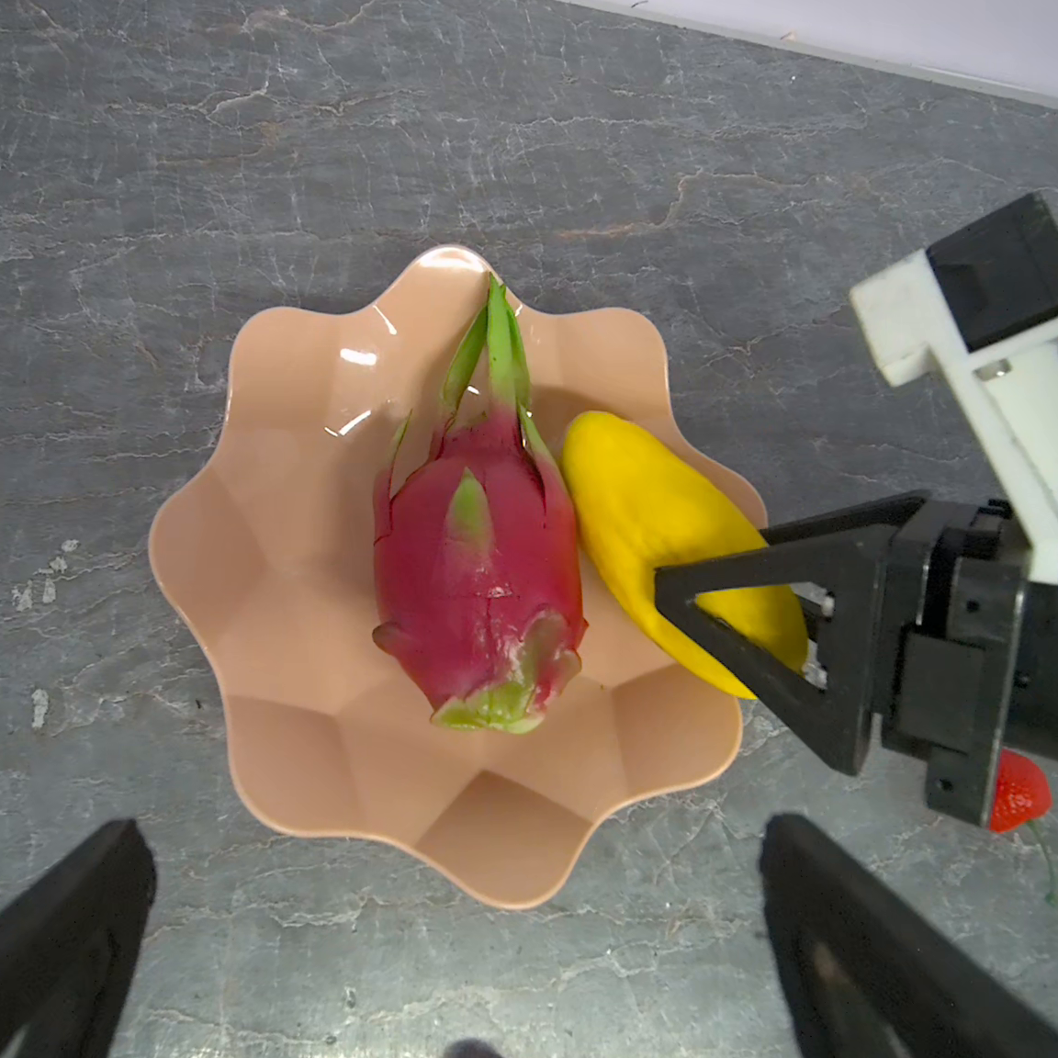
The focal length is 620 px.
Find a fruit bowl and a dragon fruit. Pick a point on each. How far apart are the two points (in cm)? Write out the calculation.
Fruit bowl: pixel (342, 760), depth ≈ 24.2 cm
Dragon fruit: pixel (476, 531), depth ≈ 23.0 cm
Offset in the image plane ≈ 9.9 cm
Depth offset = 24.2 - 23.0 = 1.2 cm
Distance = √(offset in the image plane² + depth offset²) = √(9.9² + 1.2²) = 10.0 cm
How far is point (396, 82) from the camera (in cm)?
40.4
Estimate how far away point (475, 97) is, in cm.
41.0
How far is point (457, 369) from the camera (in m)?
0.287
